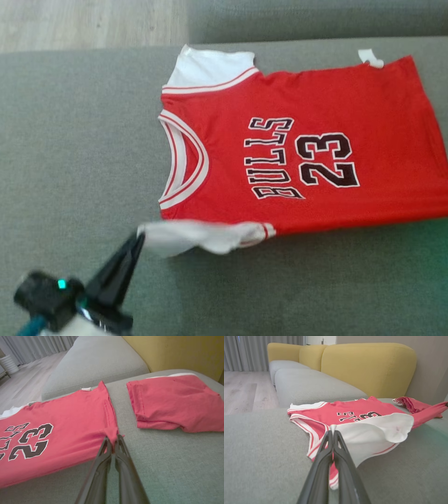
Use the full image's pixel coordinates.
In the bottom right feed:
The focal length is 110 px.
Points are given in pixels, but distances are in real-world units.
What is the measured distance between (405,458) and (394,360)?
69.4 centimetres

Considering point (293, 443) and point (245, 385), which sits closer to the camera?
point (293, 443)

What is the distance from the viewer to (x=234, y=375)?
2259 mm

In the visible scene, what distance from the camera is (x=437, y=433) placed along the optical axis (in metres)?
0.37

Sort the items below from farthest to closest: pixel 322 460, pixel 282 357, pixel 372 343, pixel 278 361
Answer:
pixel 282 357
pixel 278 361
pixel 372 343
pixel 322 460

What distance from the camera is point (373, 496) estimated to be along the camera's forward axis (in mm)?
169

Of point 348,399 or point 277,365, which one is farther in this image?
point 277,365

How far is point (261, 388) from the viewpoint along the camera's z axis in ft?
5.55

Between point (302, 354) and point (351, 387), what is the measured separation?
6.056 ft

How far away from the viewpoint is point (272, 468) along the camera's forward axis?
180mm

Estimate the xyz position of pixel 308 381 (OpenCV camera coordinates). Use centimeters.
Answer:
(-19.6, -27.4, 81.8)

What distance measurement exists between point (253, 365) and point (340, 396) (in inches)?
128.49

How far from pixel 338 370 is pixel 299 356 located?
1.67 metres

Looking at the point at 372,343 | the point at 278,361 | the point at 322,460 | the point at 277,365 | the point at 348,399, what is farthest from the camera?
the point at 278,361

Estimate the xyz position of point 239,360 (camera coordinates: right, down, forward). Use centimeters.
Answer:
(-233.7, -146.0, 263.1)

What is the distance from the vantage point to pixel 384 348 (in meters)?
0.76

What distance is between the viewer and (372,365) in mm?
832

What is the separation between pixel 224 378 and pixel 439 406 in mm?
2982

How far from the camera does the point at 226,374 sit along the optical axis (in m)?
2.28

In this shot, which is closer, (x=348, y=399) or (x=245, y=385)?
(x=348, y=399)

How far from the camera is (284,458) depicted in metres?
0.20

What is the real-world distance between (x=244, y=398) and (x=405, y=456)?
169.8 centimetres

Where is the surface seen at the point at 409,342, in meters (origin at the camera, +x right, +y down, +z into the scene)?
(0.552, -0.579, 0.863)
